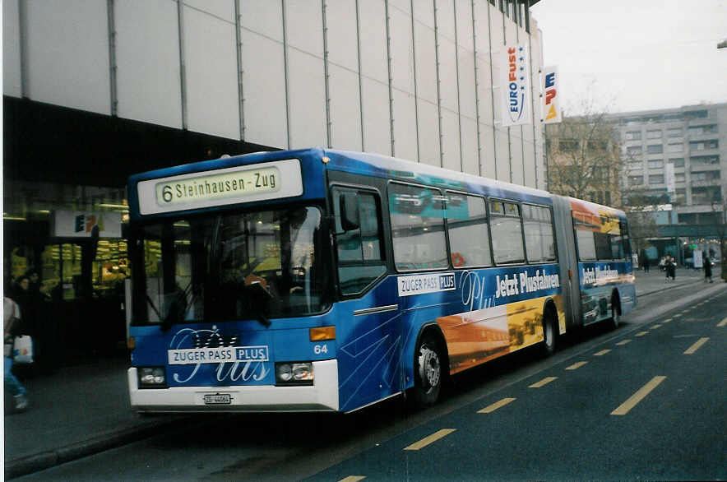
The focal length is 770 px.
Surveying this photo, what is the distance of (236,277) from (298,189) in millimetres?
1044

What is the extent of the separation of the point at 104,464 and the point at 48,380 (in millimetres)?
6029

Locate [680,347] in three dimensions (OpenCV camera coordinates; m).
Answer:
(5.76, 1.93, 13.98)

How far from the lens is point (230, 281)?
293 inches

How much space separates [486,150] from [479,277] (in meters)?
15.6

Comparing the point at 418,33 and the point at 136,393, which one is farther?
the point at 418,33

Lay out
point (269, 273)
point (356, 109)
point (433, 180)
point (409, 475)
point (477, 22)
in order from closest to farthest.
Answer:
point (409, 475) → point (269, 273) → point (433, 180) → point (356, 109) → point (477, 22)

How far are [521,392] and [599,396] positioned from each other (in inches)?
41.2

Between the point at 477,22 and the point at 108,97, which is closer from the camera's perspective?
the point at 108,97

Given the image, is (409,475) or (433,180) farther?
(433,180)

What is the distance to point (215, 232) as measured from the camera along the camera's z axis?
7.60 metres

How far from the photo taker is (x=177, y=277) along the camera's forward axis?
7.71 meters

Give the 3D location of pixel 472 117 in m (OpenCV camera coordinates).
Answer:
(3.51, -3.98, 24.78)

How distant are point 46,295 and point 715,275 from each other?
5640 centimetres

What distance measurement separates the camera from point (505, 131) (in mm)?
27516

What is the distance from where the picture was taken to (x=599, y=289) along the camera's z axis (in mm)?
17812

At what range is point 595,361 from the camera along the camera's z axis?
12.7 m

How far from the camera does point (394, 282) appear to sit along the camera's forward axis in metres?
8.44

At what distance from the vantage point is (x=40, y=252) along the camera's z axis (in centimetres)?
1415

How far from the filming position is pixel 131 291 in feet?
26.6

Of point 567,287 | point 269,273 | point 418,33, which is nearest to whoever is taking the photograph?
point 269,273

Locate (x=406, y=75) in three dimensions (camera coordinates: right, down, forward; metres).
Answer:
(1.16, -4.46, 20.72)

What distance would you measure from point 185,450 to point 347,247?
2637 mm
